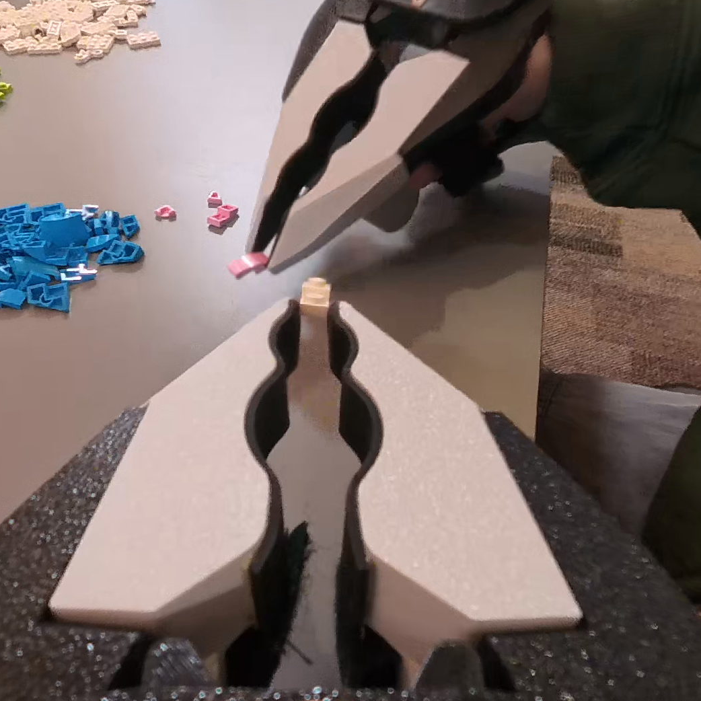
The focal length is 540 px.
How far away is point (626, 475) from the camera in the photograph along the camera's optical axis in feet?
1.011

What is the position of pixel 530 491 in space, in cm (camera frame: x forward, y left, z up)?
(8.2, -2.6, -2.1)

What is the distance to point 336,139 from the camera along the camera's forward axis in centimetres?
23.0

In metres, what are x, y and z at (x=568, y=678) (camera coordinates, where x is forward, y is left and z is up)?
(0.059, -0.023, -0.035)

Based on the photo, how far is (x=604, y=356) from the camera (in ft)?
3.855

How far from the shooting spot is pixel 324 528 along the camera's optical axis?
0.172 m

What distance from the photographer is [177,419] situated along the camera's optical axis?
9.0 cm

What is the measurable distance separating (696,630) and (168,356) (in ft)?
0.625

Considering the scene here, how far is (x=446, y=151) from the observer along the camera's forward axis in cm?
23.5

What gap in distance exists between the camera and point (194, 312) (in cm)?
23.3

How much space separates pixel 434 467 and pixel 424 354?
0.142 m

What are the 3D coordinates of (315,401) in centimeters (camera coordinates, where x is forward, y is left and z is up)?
(20.5, 1.4, -2.0)

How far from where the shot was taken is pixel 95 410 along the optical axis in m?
0.196

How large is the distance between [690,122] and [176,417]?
0.263m

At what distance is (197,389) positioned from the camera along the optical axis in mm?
97
